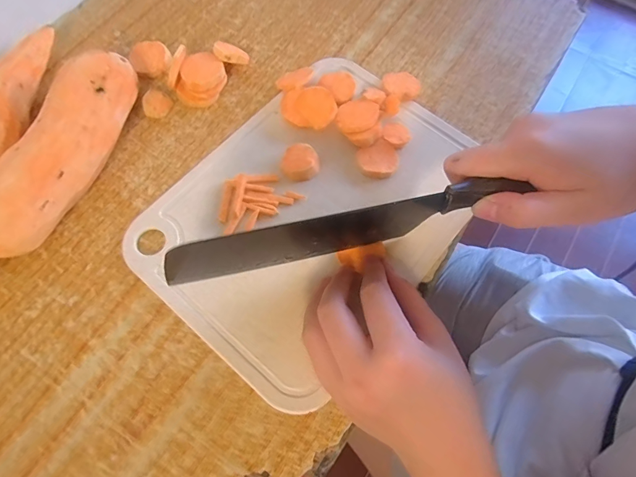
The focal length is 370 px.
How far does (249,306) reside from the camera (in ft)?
0.797

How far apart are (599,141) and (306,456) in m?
0.231

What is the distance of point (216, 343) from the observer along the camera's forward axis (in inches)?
9.21

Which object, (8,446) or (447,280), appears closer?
(8,446)

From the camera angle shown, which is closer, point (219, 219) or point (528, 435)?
point (219, 219)

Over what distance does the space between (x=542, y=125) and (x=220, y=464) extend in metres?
0.257

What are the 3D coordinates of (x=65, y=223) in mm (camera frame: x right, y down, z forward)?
(-174, -10, 257)

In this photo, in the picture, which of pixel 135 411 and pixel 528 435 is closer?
pixel 135 411

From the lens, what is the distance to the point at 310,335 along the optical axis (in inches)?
8.24

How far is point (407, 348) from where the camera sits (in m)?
0.189

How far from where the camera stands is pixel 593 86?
1012 mm

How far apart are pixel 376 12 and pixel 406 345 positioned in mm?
296

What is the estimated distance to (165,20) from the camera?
321 millimetres

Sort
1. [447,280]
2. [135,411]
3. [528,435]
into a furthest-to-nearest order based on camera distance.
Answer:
[447,280], [528,435], [135,411]

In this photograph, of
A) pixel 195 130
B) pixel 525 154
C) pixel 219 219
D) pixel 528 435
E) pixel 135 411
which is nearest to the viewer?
pixel 525 154

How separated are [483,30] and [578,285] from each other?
0.868 ft

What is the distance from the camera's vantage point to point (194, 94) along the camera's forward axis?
28.9cm

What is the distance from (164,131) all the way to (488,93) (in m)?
0.264

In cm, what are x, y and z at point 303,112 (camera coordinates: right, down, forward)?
(-1.1, -9.6, 28.3)

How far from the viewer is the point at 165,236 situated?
257 millimetres

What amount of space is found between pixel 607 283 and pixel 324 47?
1.158ft

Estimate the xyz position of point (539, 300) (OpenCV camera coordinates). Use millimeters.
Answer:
(231, 65, 390)

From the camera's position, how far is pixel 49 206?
0.233 meters
